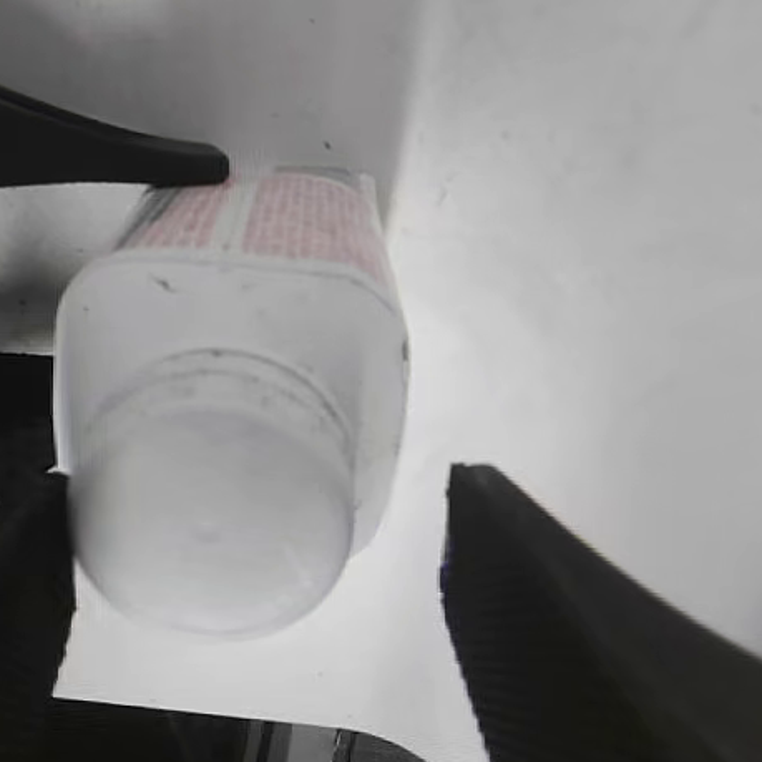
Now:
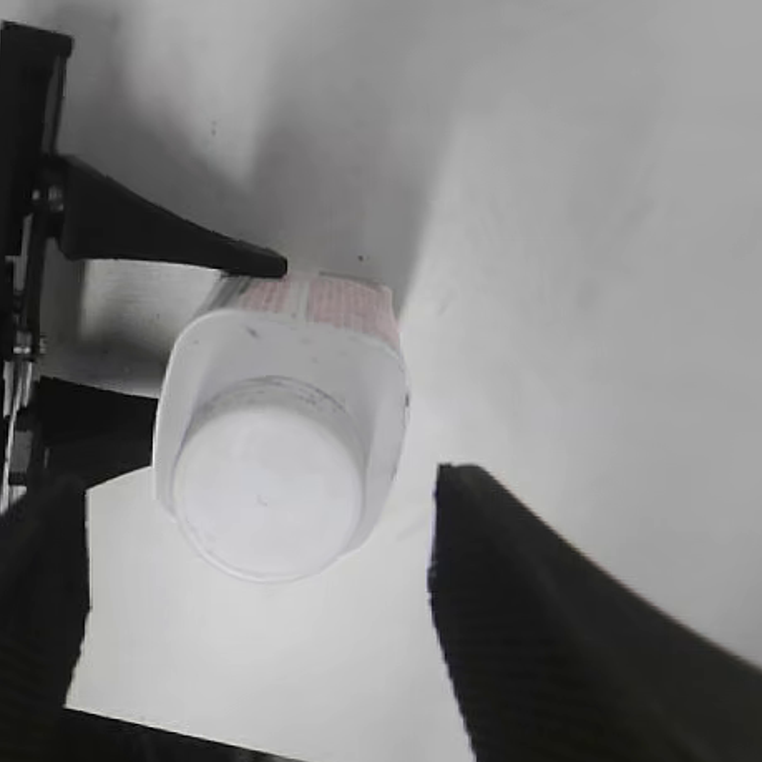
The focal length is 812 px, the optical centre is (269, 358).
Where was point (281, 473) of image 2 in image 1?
[223, 505]
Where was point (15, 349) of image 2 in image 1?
out of view
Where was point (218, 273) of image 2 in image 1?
[139, 186]
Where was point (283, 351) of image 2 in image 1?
[212, 306]
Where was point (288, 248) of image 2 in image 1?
[231, 136]
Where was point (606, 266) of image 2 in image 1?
[653, 111]
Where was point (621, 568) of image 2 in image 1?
[687, 484]
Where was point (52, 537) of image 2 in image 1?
on the gripper
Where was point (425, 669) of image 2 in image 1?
hidden
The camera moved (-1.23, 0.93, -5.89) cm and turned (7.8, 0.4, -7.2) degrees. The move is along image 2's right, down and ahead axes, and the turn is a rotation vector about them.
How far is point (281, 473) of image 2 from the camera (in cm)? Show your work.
Match in image 1: (223, 505)
Lens distortion: small
With the camera's turn undone = (223, 505) rotated by (-7.8, -0.4, 7.2) degrees = (190, 615)
Shift in y = 615 - 473 = 142 px
Pixels from centre = 615 - 358 = 257 px
Depth = (focal length * move down - pixels from centre * move ahead) / shift = (812 * 0.93 - 257 * (-5.89)) / 142 = (755.16 - (-1513.73)) / 142 = 2268.89 / 142 = 16.0 cm
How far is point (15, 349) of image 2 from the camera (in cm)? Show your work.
Match in image 1: out of view, so can't triangulate
Depth ~ 21.1 cm
